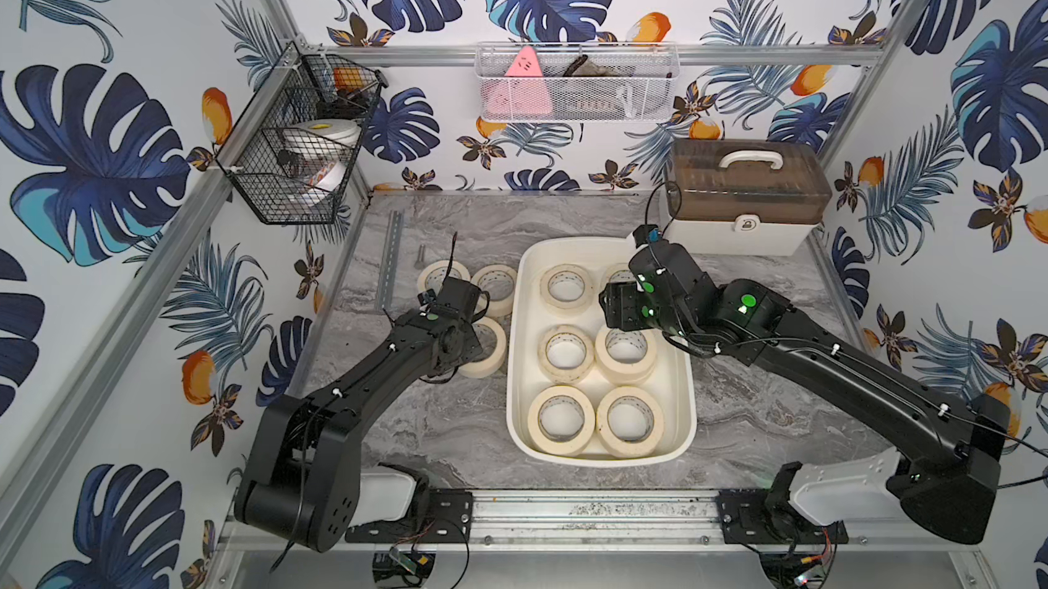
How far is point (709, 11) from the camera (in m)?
0.899
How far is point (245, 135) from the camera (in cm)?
77.1
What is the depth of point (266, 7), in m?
0.853
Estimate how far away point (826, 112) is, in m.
1.069
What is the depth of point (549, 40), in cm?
94.3
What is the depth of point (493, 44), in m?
0.938
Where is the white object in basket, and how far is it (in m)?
(313, 150), 0.822 m
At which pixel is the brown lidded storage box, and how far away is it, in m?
(749, 197), 0.970 m
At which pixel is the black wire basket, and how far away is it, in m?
(292, 150), 0.824 m
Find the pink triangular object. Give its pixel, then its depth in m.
(523, 91), 0.886 m
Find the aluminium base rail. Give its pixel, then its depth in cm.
(538, 518), 76.8 cm
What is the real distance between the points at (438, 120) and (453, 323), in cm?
62.2
